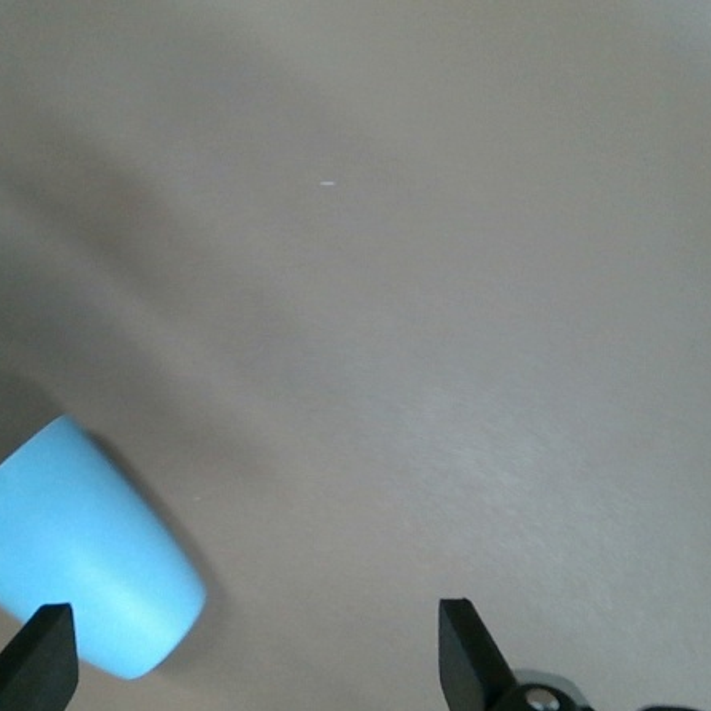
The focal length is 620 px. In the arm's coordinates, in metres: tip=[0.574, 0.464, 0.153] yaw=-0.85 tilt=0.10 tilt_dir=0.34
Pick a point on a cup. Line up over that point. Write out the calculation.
Cup: at (64, 550)
Spot straight below the gripper: (263, 498)
Error right in the picture ≈ -0.079 m
Error up in the picture ≈ -0.007 m
Picture right, in the arm's axes = (cos(yaw), sin(yaw)) = (cos(-0.85), sin(-0.85)) = (0.660, -0.751)
Picture up, in the arm's axes = (-sin(yaw), cos(yaw)) = (0.751, 0.660)
Move = error right × picture right + error up × picture up = -0.079 × (0.660, -0.751) + (-0.007) × (0.751, 0.660) = (-0.057, 0.055) m
Target = tip + move = (0.574, 0.464) + (-0.057, 0.055) = (0.517, 0.519) m
Length of the move = √((-0.057)² + 0.055²) = 0.079 m
Lined up before the move (within 0.02 m)? 0.079 ≥ 0.02, so no
